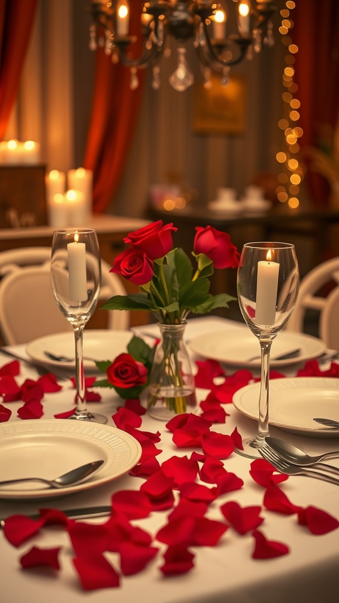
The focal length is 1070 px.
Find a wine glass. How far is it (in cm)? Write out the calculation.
Location: (265, 310)
Edge pixels: (256, 457), (271, 244)
Size in the image = √((271 − 256)² + (457 − 244)²) = 214 px
Actual size ≈ 24.3 cm
Distance = focal length × actual size ÷ size in the image = 1070 × 24.3 ÷ 214 = 121.5 cm
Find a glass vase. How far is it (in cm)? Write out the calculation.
Location: (171, 375)
Edge pixels: (168, 420), (172, 325)
Size in the image = √((172 − 168)² + (420 − 325)²) = 95 px
Actual size ≈ 12.3 cm
Distance = focal length × actual size ÷ size in the image = 1070 × 12.3 ÷ 95 = 138.5 cm
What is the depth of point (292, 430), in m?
1.297
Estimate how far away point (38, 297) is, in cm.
203.5
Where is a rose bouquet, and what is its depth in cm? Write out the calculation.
Location: (169, 303)
Edge pixels: (164, 417), (175, 227)
Size in the image = √((175 − 164)² + (417 − 227)²) = 190 px
Actual size ≈ 24.4 cm
Distance = focal length × actual size ÷ size in the image = 1070 × 24.4 ÷ 190 = 137.4 cm
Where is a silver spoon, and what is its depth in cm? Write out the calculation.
Location: (63, 357)
Edge pixels: (45, 355), (95, 361)
Size in the image = √((95 − 45)² + (361 − 355)²) = 50 px
Actual size ≈ 7.7 cm
Distance = focal length × actual size ÷ size in the image = 1070 × 7.7 ÷ 50 = 164.8 cm
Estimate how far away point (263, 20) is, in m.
1.893
